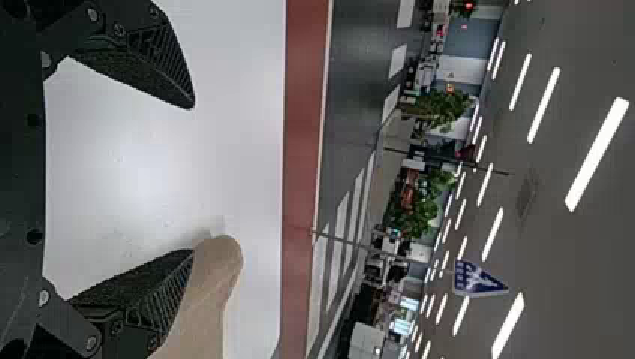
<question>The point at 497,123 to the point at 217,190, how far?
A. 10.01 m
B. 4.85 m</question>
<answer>A</answer>
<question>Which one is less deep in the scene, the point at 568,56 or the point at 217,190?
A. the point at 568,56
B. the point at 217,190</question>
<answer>B</answer>
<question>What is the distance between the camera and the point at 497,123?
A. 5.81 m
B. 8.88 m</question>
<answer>B</answer>
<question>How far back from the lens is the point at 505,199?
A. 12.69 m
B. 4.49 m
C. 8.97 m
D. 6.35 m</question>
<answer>D</answer>
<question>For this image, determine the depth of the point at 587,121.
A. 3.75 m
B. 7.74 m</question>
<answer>A</answer>
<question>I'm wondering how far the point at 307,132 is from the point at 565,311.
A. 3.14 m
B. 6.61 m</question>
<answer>A</answer>
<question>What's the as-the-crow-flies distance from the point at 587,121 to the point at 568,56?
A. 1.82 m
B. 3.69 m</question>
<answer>A</answer>
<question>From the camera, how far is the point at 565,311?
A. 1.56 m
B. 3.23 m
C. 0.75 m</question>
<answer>B</answer>
